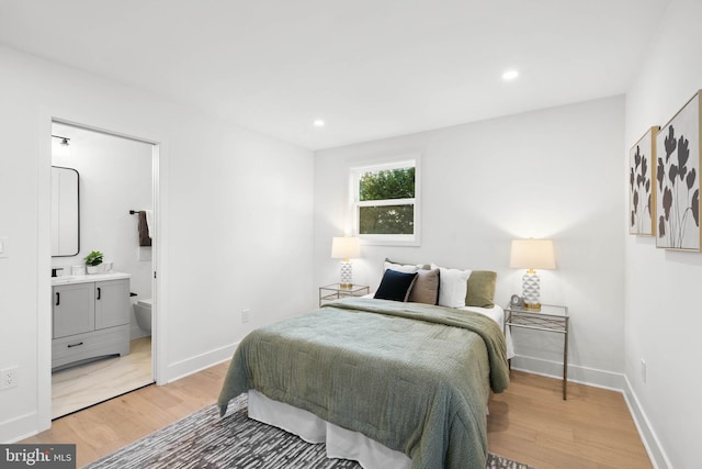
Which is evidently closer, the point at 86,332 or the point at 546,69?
the point at 546,69

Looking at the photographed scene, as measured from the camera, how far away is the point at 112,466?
188 cm

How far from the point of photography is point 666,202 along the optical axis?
1.70 meters

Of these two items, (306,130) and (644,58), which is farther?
(306,130)

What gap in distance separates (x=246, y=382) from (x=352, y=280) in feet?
7.27

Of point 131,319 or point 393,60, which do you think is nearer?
point 393,60

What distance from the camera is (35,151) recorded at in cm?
222

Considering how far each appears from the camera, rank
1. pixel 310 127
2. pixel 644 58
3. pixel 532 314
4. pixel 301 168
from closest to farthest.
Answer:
pixel 644 58 → pixel 532 314 → pixel 310 127 → pixel 301 168

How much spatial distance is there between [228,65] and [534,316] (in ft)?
10.6

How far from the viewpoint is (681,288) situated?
1.58 m

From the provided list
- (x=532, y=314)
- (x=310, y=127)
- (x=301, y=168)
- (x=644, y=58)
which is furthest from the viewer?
(x=301, y=168)

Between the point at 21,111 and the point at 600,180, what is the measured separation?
14.4 feet

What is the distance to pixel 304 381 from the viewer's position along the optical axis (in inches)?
79.7

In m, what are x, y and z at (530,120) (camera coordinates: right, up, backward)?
(1.73, 1.10, -3.21)

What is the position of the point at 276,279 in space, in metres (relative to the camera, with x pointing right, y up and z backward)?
(-0.92, -0.56, -4.16)

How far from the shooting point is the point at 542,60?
228cm

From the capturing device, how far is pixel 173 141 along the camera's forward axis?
3.03 metres

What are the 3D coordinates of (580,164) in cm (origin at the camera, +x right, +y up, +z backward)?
(206, 63, -299)

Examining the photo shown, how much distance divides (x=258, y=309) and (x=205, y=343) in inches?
28.7

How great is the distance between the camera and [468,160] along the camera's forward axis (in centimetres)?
355

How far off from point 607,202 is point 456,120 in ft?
5.07

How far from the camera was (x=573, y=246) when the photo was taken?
3.02m

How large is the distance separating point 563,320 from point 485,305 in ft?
2.21
